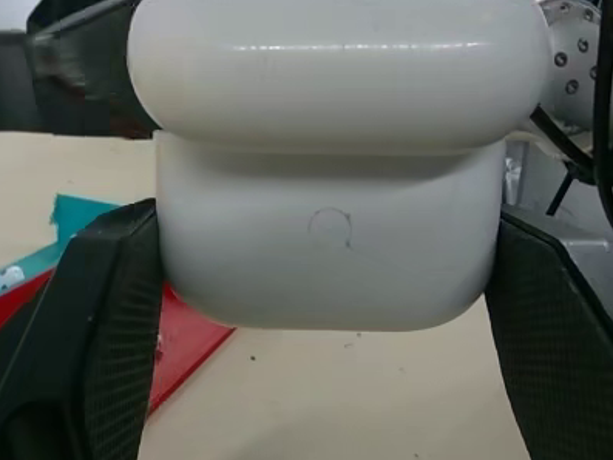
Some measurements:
Q1. What's the camera depth reading for point (x=275, y=189)? Measure in inches.
A1. 3.2 inches

Q2. how far between point (x=275, y=189) and point (x=215, y=54)
Measure in inches.
A2. 0.8 inches

Q3. I'd like to know the distance between point (x=233, y=111) and point (x=562, y=263). Measure in inches.
A3. 1.7 inches

Q4. Is distance camera to point (x=215, y=54) smaller than 5 inches?
A4. yep

